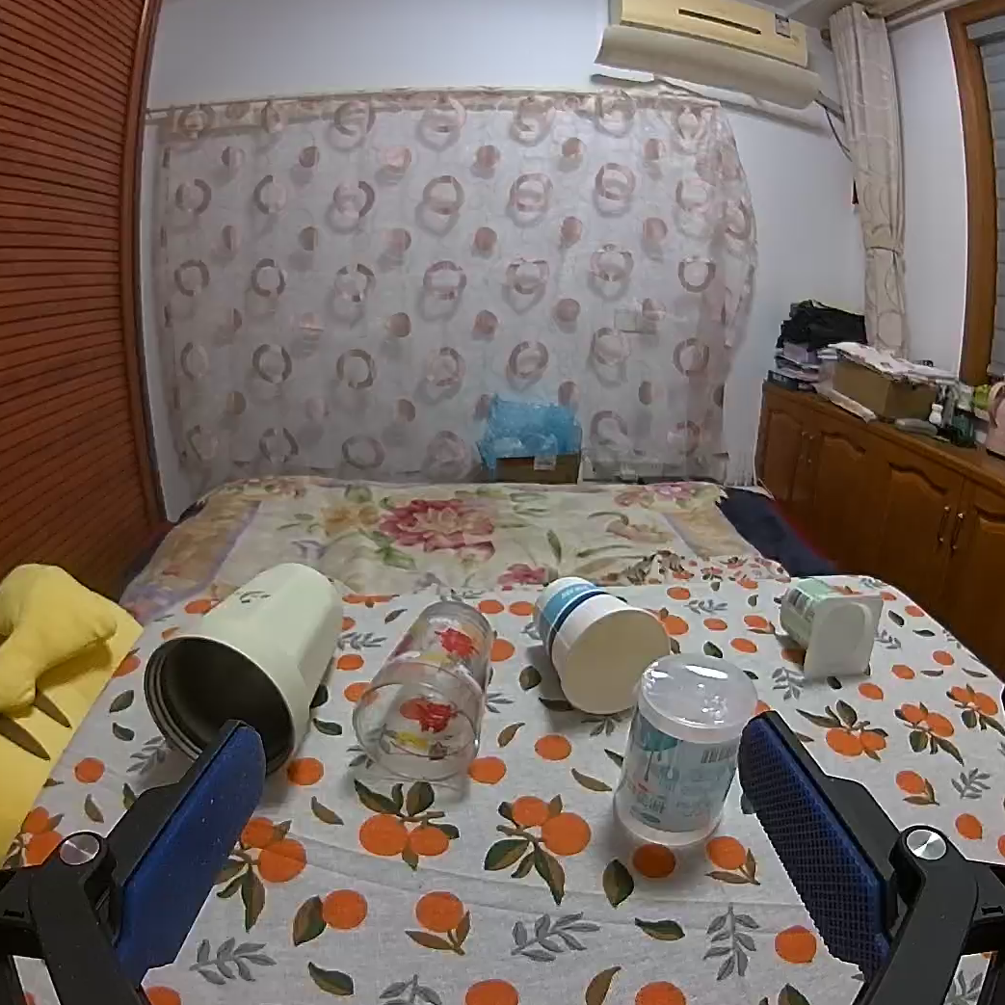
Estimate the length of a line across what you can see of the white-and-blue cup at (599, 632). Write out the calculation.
True size ≈ 6.3 cm
Opposite edges: (558, 687), (624, 599)
Size in the image = √((624 − 558)² + (687 − 599)²) = 110 px
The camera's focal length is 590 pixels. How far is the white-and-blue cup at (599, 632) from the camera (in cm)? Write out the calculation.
Depth = focal length × true size ÷ size in the image = 590 × 6.3 ÷ 110 = 33.8 cm
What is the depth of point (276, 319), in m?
1.95
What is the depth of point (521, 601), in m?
0.48
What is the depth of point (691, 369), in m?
2.13
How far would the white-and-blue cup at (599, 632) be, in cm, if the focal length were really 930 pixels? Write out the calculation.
Depth = focal length × true size ÷ size in the image = 930 × 6.3 ÷ 110 = 53.3 cm
